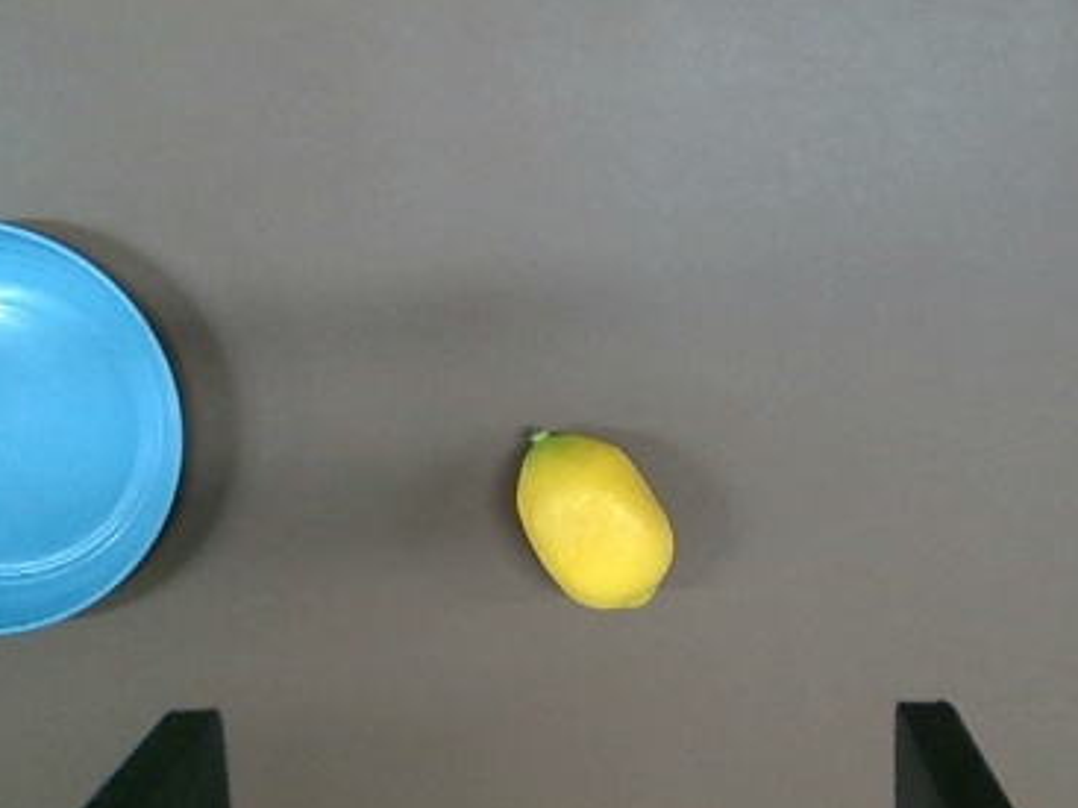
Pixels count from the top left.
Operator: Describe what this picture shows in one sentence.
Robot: A yellow lemon lies on a plain grey-brown surface to the right of a partly visible blue plate, with two dark gripper fingertips at the bottom edge.
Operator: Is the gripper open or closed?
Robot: It is open.
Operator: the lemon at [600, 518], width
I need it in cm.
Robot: 6.1
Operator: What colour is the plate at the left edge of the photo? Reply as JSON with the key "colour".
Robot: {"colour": "blue"}
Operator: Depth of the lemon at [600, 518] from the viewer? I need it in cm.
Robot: 50.3
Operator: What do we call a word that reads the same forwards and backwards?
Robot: It is called a palindrome.
